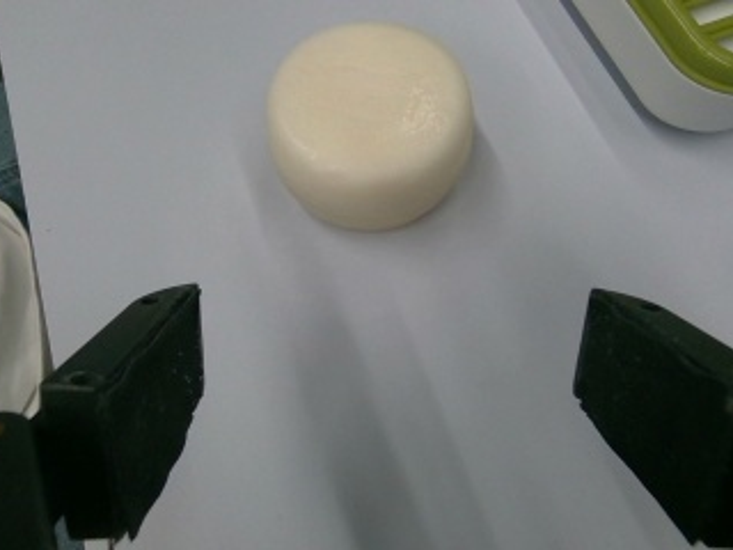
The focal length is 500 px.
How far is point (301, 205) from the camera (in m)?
0.176
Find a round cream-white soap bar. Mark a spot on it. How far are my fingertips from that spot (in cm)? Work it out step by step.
Where the fingertips would meet: pixel (379, 303), depth ~ 11.2 cm
Round cream-white soap bar: pixel (369, 106), depth ~ 14.3 cm
Ahead = object depth - fingertip depth = 14.3 - 11.2 = 3.1 cm
Right of the fingertips ~ 0.0 cm
Down from the fingertips ~ -5.5 cm
Distance = sqrt(ahead**2 + right**2 + down**2) = sqrt(3.1**2 + 0.0**2 + (-5.5)**2) = 6.3 cm
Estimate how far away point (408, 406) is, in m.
0.151
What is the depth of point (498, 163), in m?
0.177
